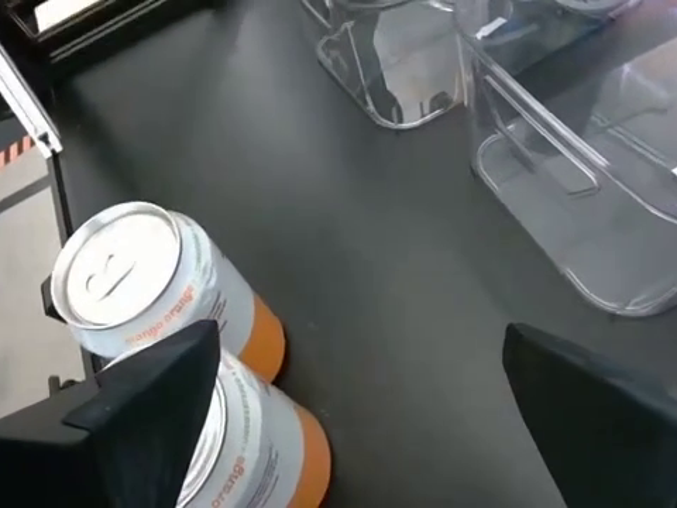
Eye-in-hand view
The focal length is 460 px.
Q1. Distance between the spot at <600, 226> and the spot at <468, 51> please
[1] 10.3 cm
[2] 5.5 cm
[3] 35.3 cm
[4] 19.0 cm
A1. 1

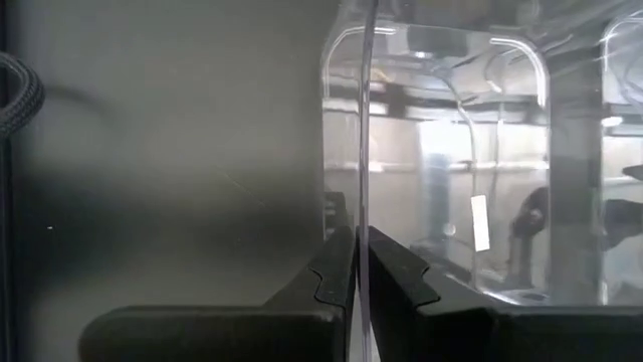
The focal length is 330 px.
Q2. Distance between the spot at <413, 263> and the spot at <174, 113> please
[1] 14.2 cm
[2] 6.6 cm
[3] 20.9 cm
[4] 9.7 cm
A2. 1

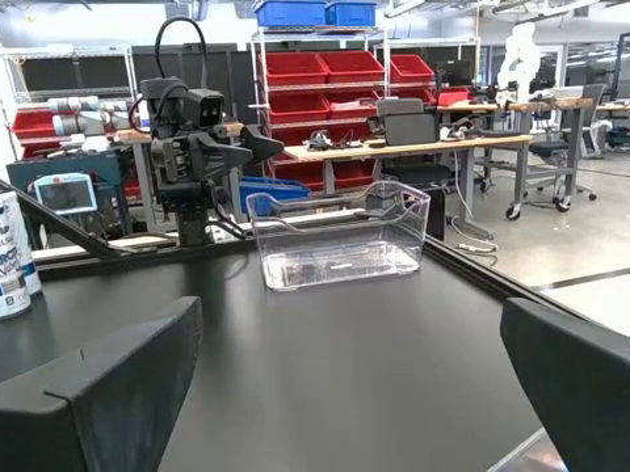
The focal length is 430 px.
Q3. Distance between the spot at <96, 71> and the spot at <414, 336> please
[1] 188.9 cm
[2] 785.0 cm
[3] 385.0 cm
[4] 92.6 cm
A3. 3

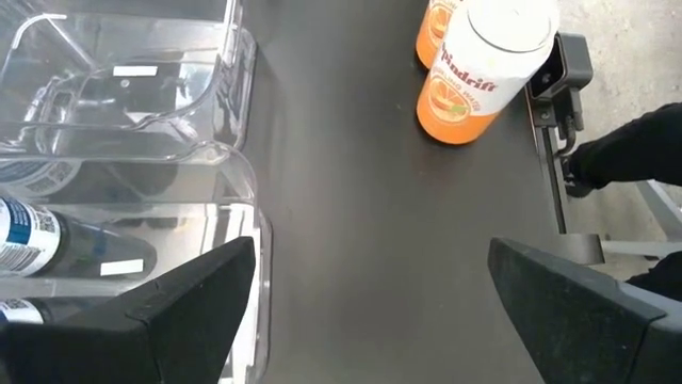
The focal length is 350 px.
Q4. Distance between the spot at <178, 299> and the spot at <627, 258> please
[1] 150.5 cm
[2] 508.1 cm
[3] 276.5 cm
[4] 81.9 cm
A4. 1

